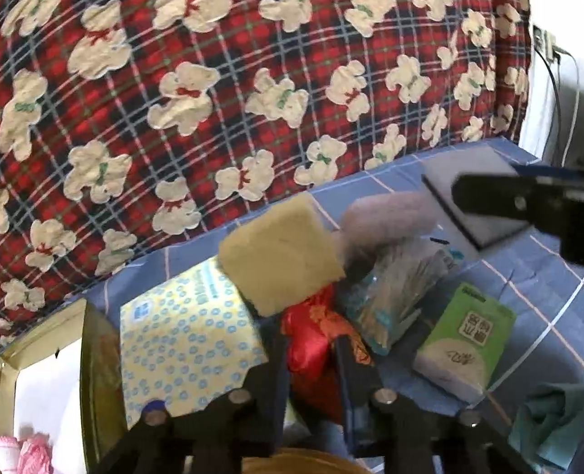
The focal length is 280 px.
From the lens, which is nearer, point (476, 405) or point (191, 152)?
point (476, 405)

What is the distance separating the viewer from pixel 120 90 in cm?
19.0

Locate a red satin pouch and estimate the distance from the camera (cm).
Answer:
(315, 340), 11.6 cm

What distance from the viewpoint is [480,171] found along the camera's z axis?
12.2 centimetres

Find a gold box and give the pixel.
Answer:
[48,394]

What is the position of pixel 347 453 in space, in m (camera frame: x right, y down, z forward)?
(0.030, 0.120, 0.118)

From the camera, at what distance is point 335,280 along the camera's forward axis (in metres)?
0.180

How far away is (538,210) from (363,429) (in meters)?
0.095

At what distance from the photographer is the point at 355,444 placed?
0.059 m

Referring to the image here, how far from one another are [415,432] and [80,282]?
1.207 feet

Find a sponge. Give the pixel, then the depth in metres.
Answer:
[284,253], 0.164 metres

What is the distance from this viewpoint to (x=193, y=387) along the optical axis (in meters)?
0.116

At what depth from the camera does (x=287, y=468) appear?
0.088 meters

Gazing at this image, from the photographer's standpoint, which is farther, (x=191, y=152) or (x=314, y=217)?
(x=191, y=152)

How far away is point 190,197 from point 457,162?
10.39 inches

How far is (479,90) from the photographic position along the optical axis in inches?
14.19

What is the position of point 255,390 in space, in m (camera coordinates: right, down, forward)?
(-0.013, 0.049, 0.080)

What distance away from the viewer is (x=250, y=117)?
0.904 feet

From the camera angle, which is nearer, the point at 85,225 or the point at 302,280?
the point at 302,280

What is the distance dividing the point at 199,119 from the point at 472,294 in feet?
0.914
